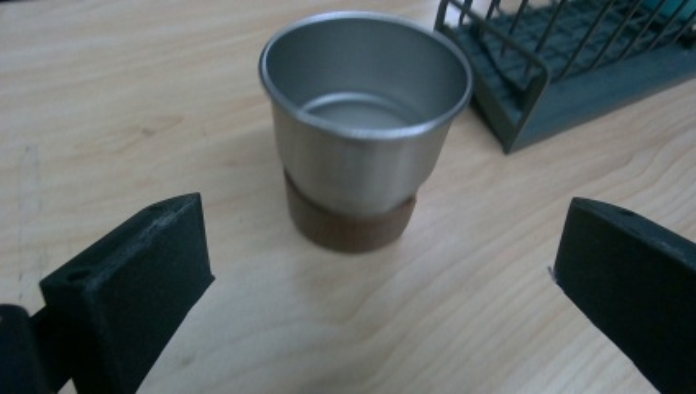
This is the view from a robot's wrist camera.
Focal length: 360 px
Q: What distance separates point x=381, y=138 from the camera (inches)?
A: 4.5 inches
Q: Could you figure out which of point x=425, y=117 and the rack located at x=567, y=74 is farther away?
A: the rack located at x=567, y=74
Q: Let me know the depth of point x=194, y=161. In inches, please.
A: 8.2 inches
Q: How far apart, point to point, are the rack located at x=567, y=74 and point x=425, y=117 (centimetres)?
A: 14.0 centimetres
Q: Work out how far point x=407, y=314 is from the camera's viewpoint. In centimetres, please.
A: 16.4 centimetres
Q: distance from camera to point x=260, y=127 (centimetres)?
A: 23.0 centimetres
